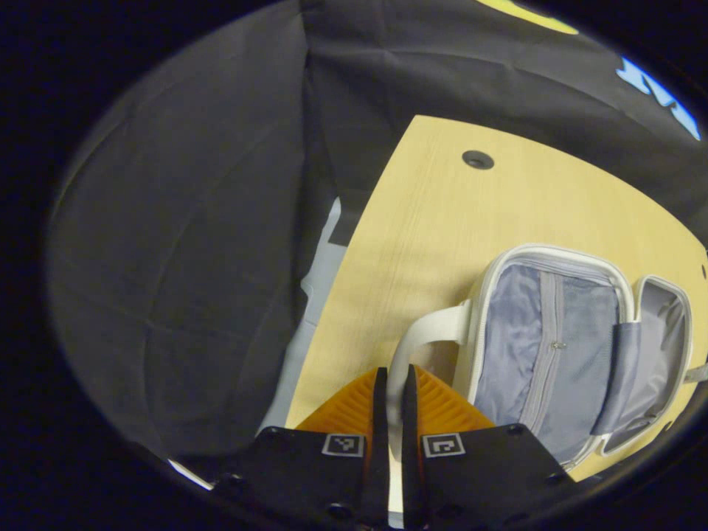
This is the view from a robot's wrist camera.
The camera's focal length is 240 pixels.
Where in the image do you see a small white hard-shell suitcase, and how far from the camera (in cm)? Answer NOT_FOUND if you can't see it. 558,346, 17 centimetres
What is the true 3D distance from the spot at pixel 389,259 to the spot at pixel 331,231? I need it in cm. 103 centimetres
what is distance between the spot at pixel 464,101 and the spot at pixel 537,251
I need it in cm. 62 centimetres
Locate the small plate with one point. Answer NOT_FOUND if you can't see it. NOT_FOUND
Based on this photo, what's the distance between the spot at pixel 422,212 and the pale wooden table near 440,221? I need it in cm. Answer NOT_FOUND if you can't see it. 3 centimetres
